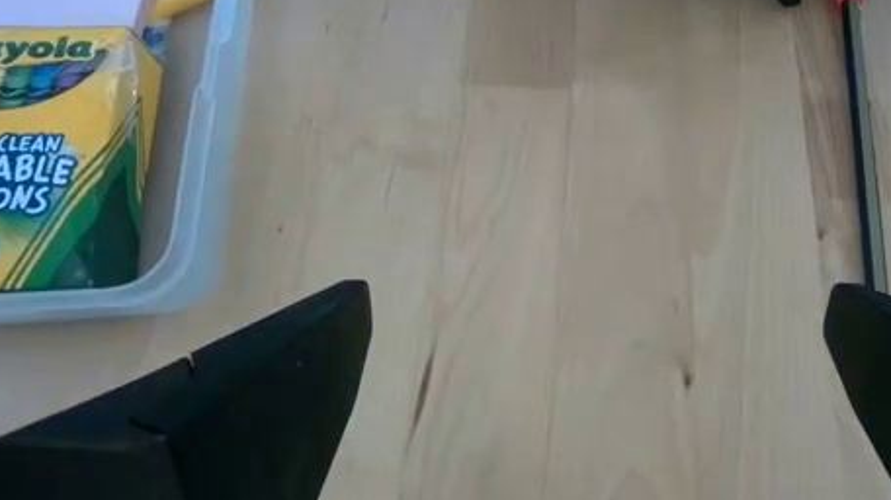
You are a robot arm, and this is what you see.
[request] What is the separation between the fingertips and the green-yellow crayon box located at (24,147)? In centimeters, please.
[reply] 20.9 centimeters
